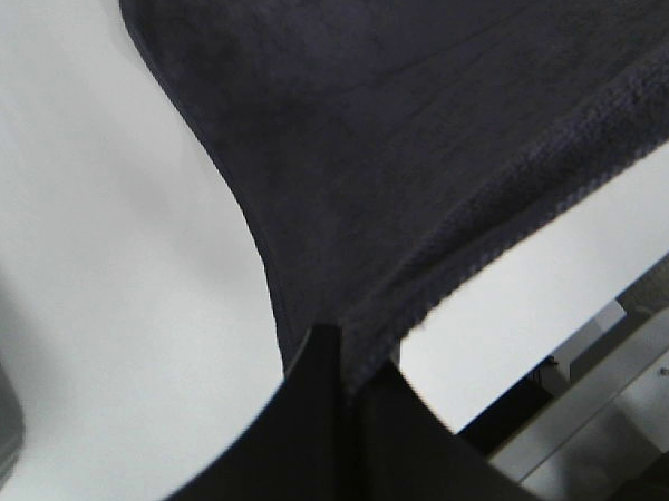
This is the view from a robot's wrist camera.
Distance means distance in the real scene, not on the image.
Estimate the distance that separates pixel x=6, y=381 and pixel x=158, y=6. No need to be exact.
24 cm.
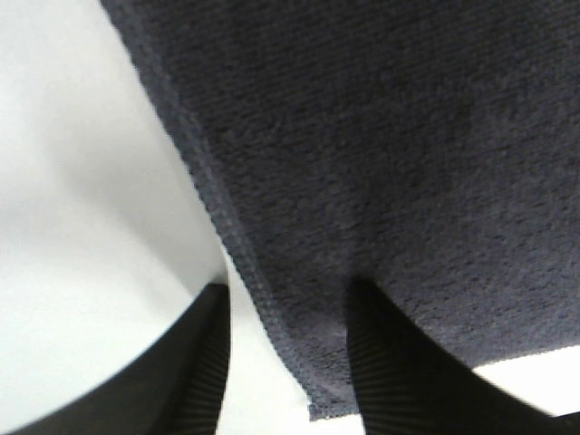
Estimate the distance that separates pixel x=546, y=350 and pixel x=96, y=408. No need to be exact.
14 cm.
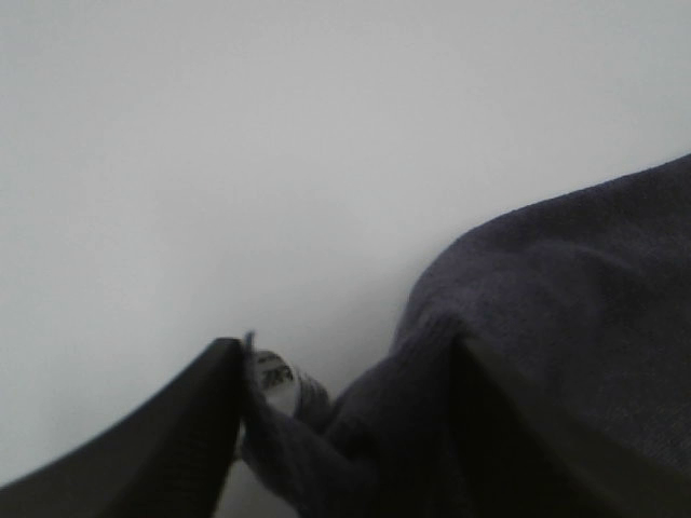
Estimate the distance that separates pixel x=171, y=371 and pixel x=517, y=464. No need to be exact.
15 cm.
